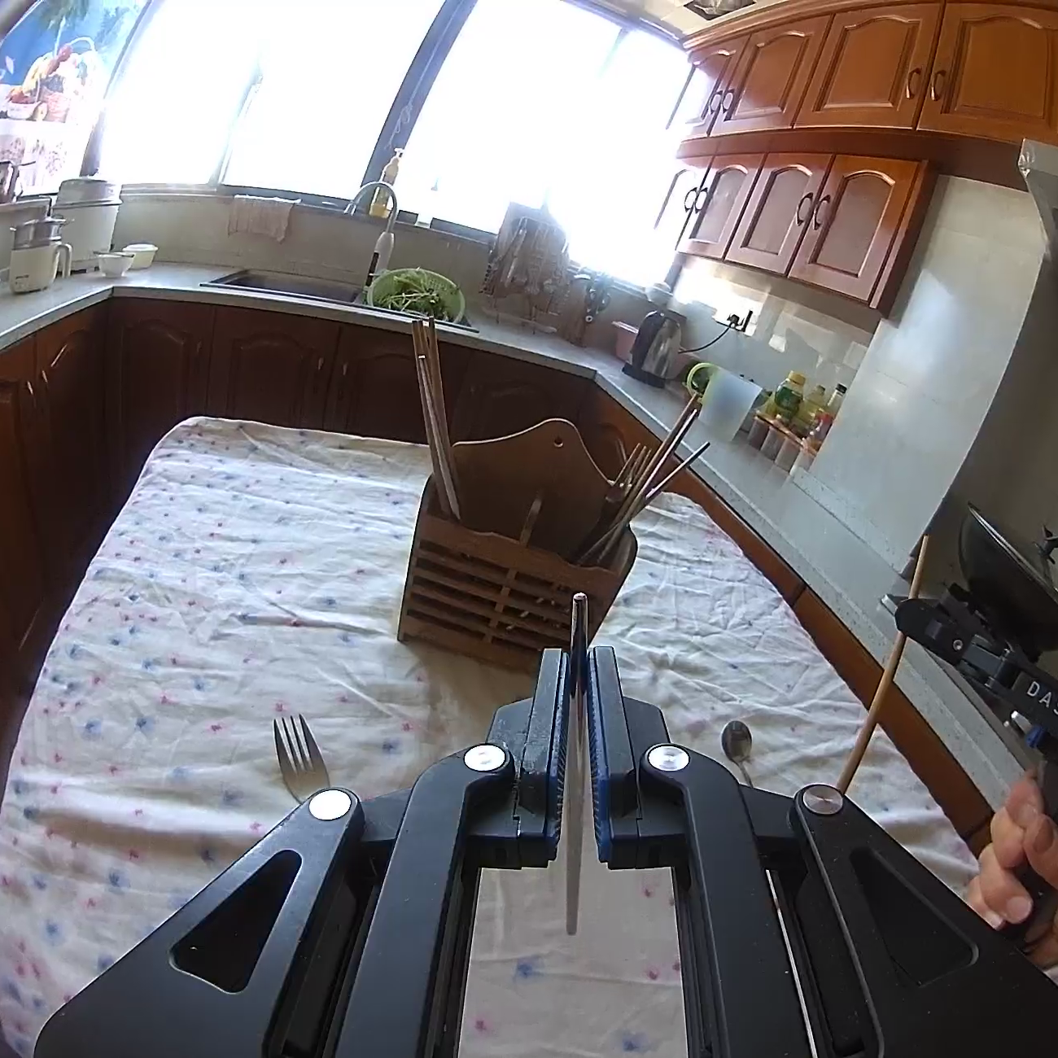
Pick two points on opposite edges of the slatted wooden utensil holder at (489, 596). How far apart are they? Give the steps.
Actual size ≈ 14.6 cm
Edges: (410, 558), (608, 608)
Size in the image = √((608 - 410)² + (608 - 558)²) = 204 px
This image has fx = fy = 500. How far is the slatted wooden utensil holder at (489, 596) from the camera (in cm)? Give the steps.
Depth = focal length × actual size / size in the image = 500 × 14.6 / 204 = 35.8 cm
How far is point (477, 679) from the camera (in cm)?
37.3
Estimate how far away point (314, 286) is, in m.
1.344
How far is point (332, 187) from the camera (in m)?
1.423
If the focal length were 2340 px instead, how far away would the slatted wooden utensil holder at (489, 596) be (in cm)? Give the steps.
Depth = focal length × actual size / size in the image = 2340 × 14.6 / 204 = 167.5 cm
